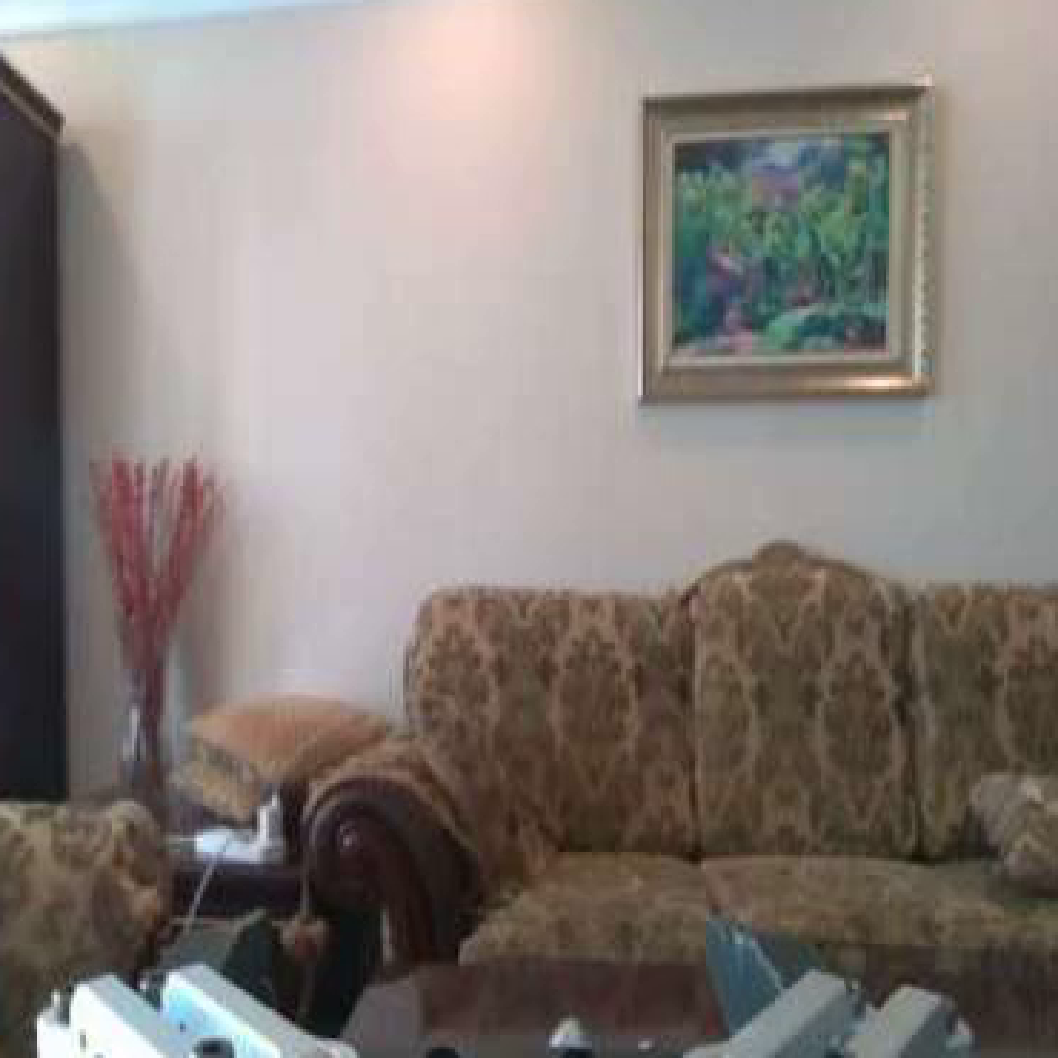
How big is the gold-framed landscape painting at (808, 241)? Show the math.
Real size ≈ 80.5 cm
Edges: (644, 241), (930, 241)
Size in the image = 930 - 644 = 286 px
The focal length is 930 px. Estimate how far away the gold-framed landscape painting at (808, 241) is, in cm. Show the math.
Depth = focal length × real size / size in the image = 930 × 80.5 / 286 = 261.8 cm
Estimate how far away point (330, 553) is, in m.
2.872
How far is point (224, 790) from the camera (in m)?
2.382
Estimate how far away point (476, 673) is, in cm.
248.8
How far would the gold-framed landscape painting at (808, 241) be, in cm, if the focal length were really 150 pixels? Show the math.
Depth = focal length × real size / size in the image = 150 × 80.5 / 286 = 42.2 cm
